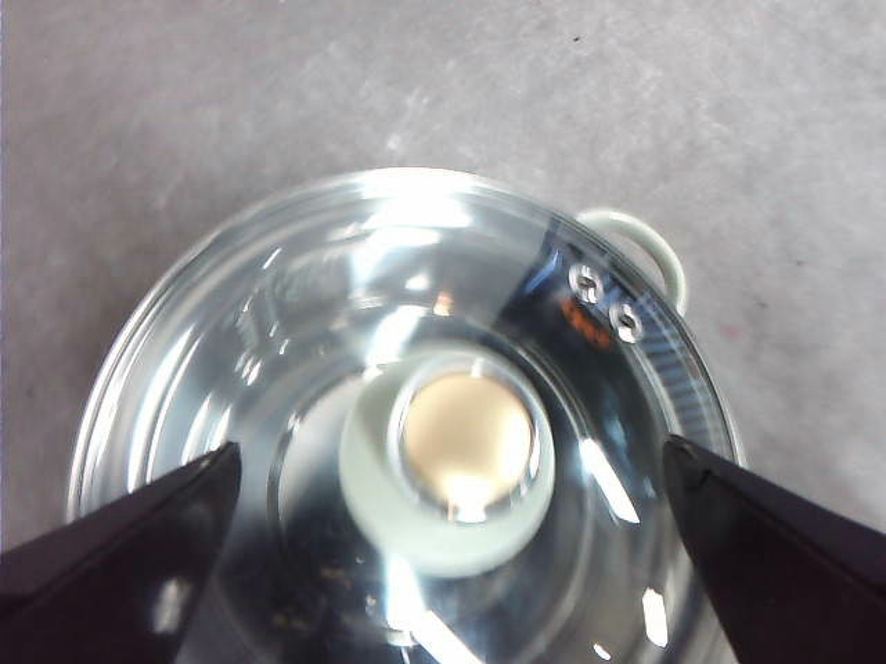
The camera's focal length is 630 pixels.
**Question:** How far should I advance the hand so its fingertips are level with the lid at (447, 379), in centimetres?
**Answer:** 6.8 centimetres

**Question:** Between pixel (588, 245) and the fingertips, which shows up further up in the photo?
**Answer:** pixel (588, 245)

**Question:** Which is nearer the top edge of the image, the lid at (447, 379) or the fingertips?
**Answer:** the lid at (447, 379)

